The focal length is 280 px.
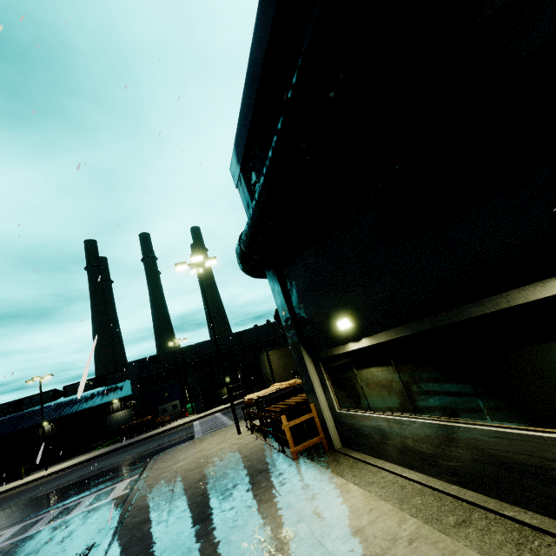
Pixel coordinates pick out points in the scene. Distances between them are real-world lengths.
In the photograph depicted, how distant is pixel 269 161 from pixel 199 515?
8194mm

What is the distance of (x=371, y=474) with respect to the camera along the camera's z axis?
602cm

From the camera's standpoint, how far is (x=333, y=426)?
8180mm

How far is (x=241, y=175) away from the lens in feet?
35.7

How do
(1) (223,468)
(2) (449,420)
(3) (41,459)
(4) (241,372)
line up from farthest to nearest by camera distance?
(3) (41,459) > (4) (241,372) > (1) (223,468) > (2) (449,420)

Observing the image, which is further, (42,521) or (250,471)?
(42,521)

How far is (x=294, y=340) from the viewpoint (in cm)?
916

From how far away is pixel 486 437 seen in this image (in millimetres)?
3943

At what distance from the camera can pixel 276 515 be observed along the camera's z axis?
17.7 feet

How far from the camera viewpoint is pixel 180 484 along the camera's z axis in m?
9.40

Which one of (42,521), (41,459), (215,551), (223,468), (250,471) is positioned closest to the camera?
(215,551)

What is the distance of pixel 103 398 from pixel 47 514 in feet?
114

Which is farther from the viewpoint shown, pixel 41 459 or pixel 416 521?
pixel 41 459

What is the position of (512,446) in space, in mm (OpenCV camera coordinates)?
(3068, 2206, 3629)

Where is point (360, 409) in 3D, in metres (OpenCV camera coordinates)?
(2.07, 3.32, 7.00)

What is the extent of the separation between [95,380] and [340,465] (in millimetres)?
55383

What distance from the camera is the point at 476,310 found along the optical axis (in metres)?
3.71

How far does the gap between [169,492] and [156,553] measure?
3.90 meters

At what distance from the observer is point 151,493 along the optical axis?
952 centimetres

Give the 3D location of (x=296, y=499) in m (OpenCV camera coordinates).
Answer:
(0.38, 4.57, 5.73)

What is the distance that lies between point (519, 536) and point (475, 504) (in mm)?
730

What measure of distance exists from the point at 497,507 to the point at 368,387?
2874 mm
